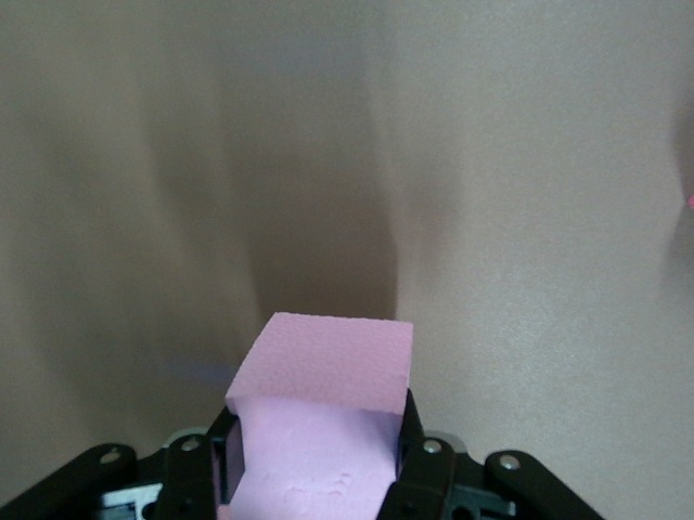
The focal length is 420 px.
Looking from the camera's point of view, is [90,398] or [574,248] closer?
[574,248]

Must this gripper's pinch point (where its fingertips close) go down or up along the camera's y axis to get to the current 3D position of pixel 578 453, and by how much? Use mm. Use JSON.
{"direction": "down", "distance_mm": 32}

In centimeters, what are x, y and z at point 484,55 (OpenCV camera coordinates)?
(5.5, -8.6, 17.2)

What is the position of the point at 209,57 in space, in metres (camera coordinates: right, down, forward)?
(-0.065, -0.096, 0.193)

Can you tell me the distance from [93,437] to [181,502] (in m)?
0.231

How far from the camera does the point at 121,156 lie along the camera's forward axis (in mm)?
214

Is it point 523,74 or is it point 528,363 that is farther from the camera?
point 528,363

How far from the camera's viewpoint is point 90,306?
241mm

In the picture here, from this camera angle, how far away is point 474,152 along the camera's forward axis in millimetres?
182

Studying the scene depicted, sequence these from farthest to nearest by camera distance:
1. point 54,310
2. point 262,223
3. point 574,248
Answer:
point 54,310, point 262,223, point 574,248

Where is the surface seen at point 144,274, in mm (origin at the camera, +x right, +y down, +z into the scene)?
(-113, 6, 229)

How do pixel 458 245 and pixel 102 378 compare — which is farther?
pixel 102 378

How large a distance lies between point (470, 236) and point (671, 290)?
0.089m

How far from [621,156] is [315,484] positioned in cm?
17.3

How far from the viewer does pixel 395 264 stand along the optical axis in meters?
0.201

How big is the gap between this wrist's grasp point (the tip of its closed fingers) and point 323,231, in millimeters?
88

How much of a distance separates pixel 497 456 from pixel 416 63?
15.2cm

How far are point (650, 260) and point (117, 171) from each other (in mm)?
257

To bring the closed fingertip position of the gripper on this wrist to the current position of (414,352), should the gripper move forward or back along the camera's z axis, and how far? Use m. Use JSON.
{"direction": "forward", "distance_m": 0.046}

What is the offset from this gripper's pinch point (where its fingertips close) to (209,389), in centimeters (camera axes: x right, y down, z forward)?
(-7.0, 0.9, 7.5)

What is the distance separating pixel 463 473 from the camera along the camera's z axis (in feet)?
0.364

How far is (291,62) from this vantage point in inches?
7.37

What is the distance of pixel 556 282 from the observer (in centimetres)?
18.9

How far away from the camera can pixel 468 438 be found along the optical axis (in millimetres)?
216

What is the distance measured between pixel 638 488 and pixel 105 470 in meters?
0.235

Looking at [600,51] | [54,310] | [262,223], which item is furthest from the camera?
[54,310]

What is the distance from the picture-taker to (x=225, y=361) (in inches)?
9.17
